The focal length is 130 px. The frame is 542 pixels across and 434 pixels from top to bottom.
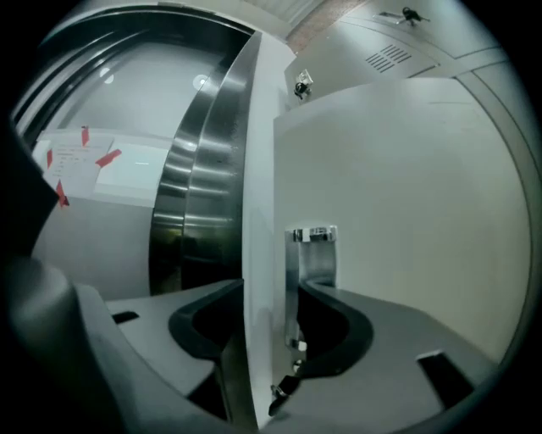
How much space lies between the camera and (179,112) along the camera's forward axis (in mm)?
343

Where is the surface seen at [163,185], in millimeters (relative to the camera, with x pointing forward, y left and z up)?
(291, 300, 86)

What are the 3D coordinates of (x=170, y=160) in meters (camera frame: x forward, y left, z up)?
(0.310, 0.304, 0.167)

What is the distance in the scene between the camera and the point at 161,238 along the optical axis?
10.22 inches

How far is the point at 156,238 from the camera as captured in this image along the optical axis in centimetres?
25.4

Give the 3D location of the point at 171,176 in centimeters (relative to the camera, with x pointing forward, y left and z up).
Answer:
(30.4, 28.6, 11.2)

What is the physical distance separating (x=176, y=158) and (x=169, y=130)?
13.1 centimetres

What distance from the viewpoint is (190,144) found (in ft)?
1.119

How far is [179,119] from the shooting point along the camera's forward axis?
13.54 inches

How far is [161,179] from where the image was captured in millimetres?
290

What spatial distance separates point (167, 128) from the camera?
0.316 meters

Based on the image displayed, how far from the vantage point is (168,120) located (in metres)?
0.319

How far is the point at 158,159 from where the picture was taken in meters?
0.296
